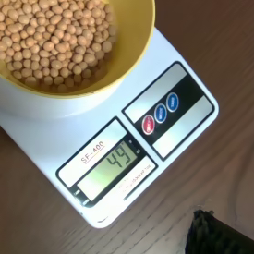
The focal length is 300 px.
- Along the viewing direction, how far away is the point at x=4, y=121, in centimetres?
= 21.9
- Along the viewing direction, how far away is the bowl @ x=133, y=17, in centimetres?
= 21.1
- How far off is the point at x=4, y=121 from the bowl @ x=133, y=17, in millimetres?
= 121
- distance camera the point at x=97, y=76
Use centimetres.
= 21.7
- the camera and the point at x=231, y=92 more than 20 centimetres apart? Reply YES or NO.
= YES
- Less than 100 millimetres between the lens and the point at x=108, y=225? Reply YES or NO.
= NO
